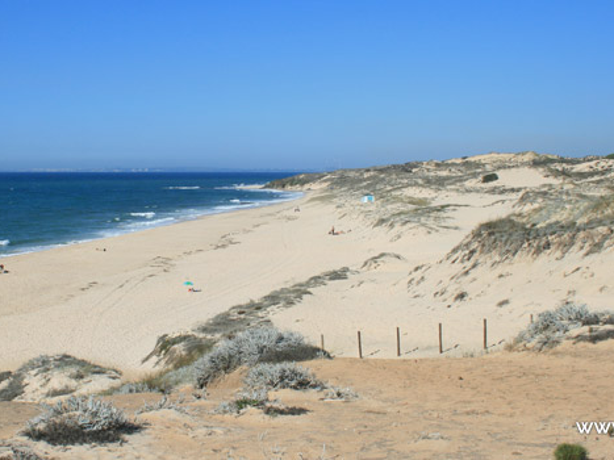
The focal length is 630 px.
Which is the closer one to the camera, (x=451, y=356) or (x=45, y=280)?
(x=451, y=356)

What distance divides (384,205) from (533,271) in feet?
103

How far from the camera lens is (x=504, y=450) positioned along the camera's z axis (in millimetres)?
6654

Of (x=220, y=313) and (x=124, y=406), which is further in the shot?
(x=220, y=313)

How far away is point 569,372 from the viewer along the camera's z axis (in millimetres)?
9990

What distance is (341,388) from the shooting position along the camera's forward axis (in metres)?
9.43

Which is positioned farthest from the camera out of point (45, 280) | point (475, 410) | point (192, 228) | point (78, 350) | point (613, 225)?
point (192, 228)

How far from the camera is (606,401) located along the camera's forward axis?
27.5 ft

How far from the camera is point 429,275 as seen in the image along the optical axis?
21520 mm

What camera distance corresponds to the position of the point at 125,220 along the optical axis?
57.7m

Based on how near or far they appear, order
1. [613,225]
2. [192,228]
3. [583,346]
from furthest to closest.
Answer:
[192,228]
[613,225]
[583,346]

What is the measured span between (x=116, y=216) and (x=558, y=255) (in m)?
50.0

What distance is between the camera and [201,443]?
6.53 metres

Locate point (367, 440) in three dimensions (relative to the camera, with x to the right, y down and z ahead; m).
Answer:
(0.64, 2.29, 6.94)

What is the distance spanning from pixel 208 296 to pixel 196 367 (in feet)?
40.3

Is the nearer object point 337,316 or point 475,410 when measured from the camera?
point 475,410

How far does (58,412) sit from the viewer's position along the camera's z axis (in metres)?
6.56

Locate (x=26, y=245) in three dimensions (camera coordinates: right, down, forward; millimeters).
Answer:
(-18488, 1006, 39702)

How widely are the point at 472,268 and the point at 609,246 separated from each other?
377cm

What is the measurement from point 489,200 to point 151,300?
3162 centimetres

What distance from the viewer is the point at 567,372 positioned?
10.0 meters

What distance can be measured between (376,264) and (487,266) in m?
5.89

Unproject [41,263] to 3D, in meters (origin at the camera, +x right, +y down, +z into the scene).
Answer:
(-13.86, 1.76, 31.48)
